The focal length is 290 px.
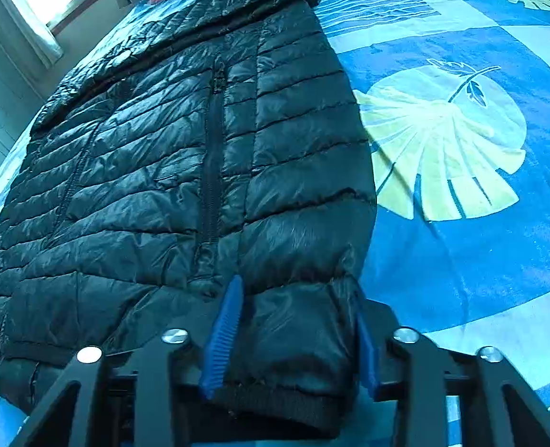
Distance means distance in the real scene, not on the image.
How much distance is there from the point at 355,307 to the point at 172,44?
38.0 cm

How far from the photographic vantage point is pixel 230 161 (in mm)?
171

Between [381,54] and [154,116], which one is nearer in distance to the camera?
[381,54]

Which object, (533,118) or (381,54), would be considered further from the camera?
(381,54)

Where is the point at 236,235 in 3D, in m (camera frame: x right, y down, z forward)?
(-0.019, 0.006, 0.141)

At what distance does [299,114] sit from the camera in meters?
0.171

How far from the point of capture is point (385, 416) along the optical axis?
0.085 m

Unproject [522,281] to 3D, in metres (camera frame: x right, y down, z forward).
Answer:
(0.104, 0.027, 0.089)

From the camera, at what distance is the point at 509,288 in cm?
9.1

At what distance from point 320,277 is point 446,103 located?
135 mm

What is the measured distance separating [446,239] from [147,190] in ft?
0.585

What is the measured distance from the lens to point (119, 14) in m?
1.414

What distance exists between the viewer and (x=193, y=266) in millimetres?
139

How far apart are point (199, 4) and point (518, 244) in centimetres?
49.4

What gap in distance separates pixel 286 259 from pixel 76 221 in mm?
184

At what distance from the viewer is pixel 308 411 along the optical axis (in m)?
0.082

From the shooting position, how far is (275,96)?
0.189 meters

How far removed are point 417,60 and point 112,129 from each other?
0.944ft

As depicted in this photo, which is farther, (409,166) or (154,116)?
(154,116)

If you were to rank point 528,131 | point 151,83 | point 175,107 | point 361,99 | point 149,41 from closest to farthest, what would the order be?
point 528,131 < point 361,99 < point 175,107 < point 151,83 < point 149,41

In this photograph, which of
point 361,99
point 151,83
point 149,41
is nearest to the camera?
point 361,99

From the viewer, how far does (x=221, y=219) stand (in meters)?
0.150

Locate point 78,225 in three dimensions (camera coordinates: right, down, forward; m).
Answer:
(-0.150, 0.003, 0.187)
